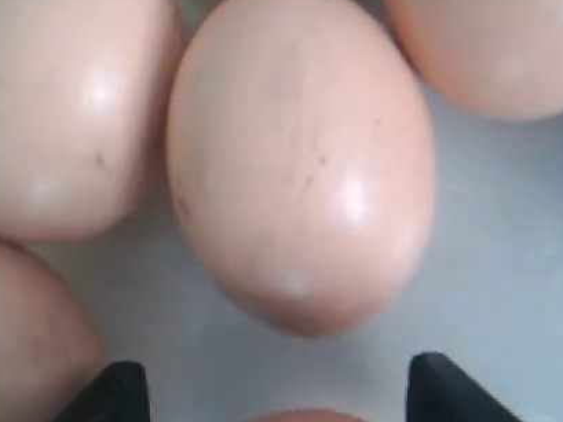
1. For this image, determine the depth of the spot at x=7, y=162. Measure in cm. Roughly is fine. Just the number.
11
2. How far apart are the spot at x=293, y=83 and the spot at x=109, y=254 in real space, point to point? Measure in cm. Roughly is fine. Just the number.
8
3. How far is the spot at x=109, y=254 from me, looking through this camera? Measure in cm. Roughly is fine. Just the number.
15
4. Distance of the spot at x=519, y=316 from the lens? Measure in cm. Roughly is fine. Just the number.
13
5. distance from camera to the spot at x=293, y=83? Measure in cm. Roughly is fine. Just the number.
10
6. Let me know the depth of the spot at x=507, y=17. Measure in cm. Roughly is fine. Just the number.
9
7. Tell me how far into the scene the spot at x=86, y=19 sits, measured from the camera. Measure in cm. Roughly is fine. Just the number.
11
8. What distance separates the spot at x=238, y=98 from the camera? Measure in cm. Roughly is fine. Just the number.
10
